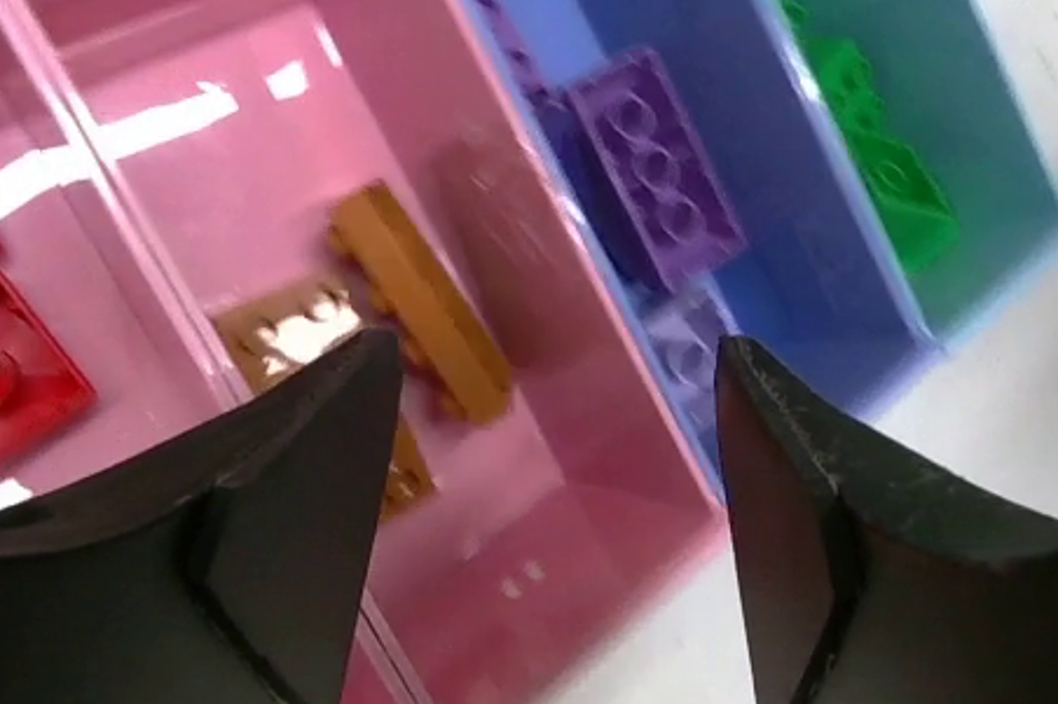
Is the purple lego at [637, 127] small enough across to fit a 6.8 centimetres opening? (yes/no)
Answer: Yes.
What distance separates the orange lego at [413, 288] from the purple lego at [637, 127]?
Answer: My estimate is 7.9 centimetres.
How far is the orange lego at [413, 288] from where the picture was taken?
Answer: Looks like 22.9 centimetres.
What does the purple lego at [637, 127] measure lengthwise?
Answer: I'd say 6.3 centimetres.
